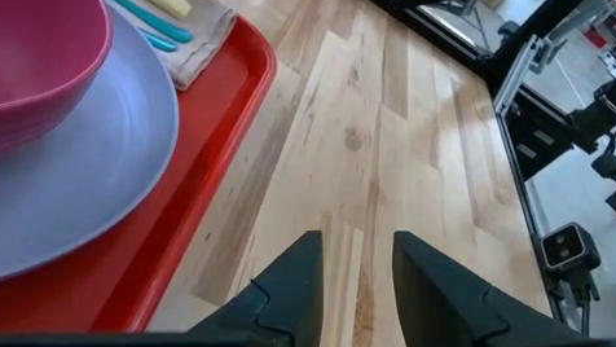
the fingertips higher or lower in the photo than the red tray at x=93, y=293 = higher
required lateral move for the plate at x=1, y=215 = left
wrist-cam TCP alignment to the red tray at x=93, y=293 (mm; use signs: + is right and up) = [-128, -70]
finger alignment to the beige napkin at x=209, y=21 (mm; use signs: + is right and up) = [-118, 62]
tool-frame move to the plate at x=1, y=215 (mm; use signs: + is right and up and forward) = [-172, -32, 92]
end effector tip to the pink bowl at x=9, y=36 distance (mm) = 250
